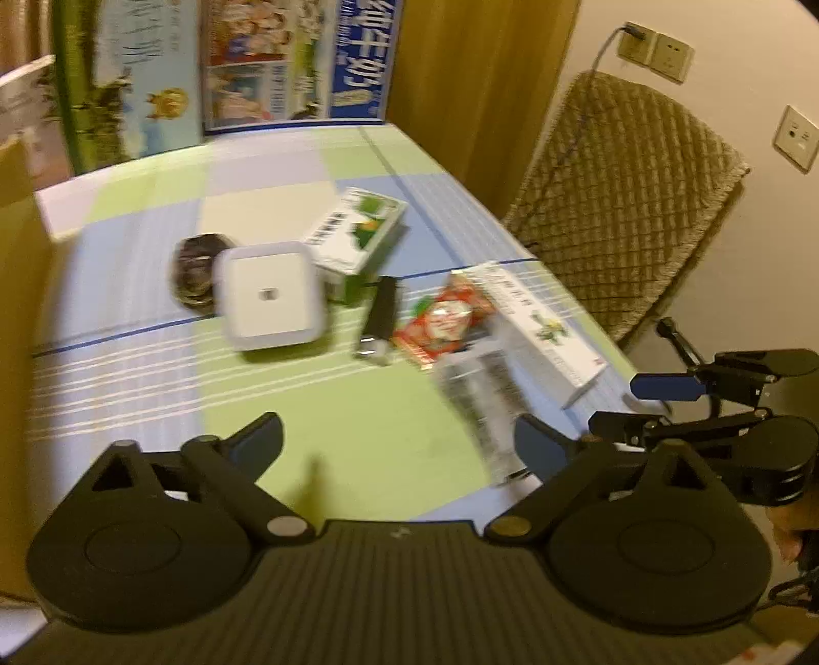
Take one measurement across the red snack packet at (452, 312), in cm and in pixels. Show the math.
True size ≈ 6.4 cm
Opposite edges: (411, 357), (476, 288)
Size in pixels = sqrt((476 - 411)^2 + (357 - 288)^2) = 95 px
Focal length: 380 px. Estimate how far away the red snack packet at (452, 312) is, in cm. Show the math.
Distance = focal length * true size / size in pixels = 380 * 6.4 / 95 = 25.6 cm
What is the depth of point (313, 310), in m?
0.231
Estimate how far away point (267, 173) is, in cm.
39.7
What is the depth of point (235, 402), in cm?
21.0
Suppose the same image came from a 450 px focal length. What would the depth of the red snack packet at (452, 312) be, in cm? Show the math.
Distance = focal length * true size / size in pixels = 450 * 6.4 / 95 = 30.3 cm
